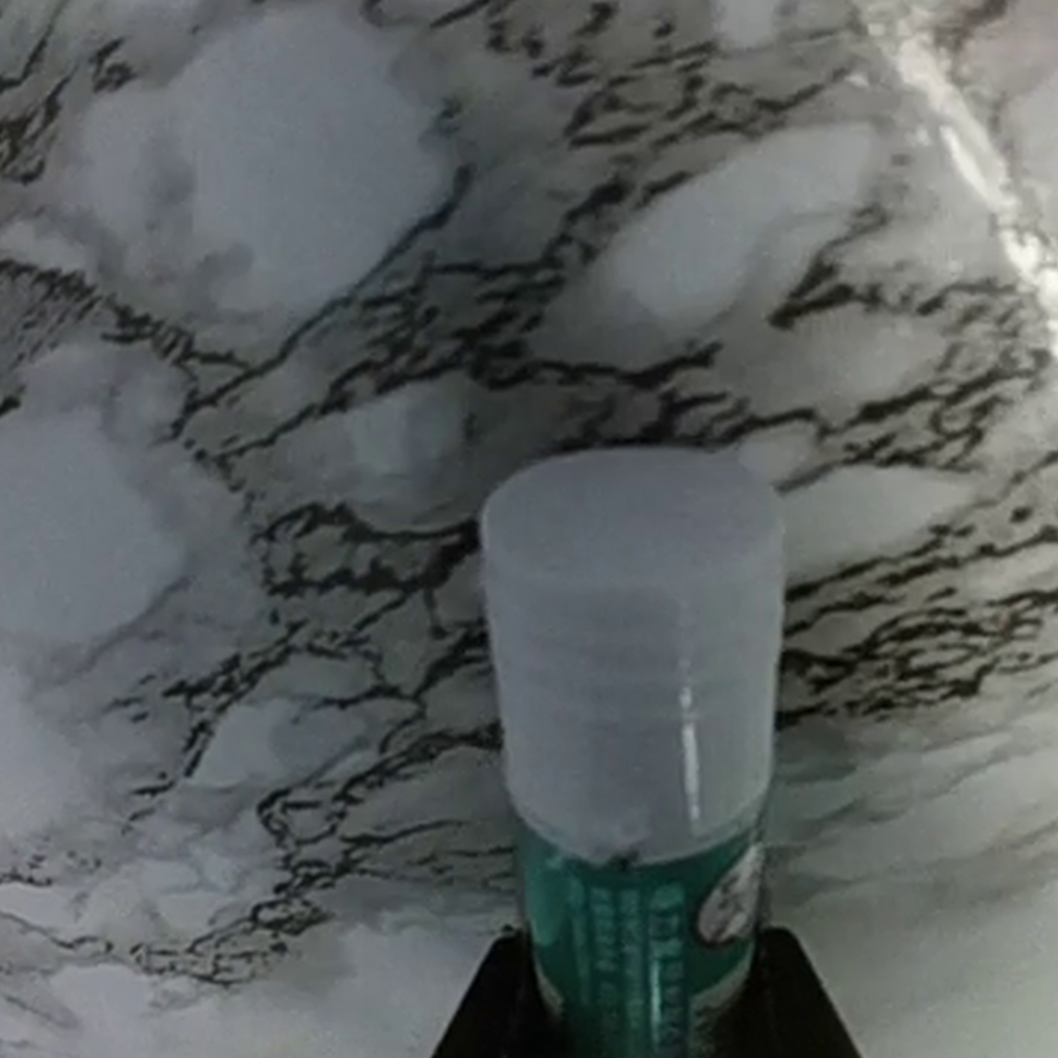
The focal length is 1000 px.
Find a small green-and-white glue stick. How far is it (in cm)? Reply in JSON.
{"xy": [629, 558], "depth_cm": 5.5}
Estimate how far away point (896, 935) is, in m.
0.09
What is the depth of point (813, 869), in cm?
8.9
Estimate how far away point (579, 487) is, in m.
0.06
